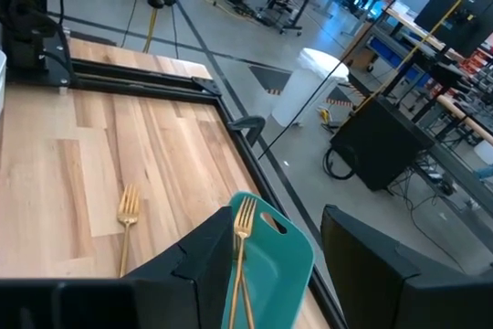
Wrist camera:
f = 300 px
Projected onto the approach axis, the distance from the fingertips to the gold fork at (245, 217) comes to 28.8 centimetres.
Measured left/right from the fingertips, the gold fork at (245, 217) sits 2.2 centimetres left.
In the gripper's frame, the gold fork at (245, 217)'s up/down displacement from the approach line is 16.9 centimetres down.
